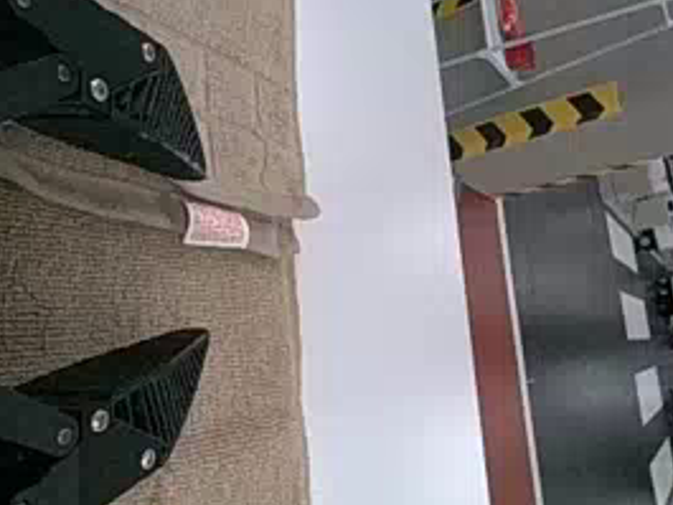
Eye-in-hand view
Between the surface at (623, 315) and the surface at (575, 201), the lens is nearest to the surface at (575, 201).
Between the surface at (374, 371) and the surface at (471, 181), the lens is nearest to the surface at (374, 371).
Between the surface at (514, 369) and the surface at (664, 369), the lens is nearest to the surface at (514, 369).
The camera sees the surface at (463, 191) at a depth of 9 feet.
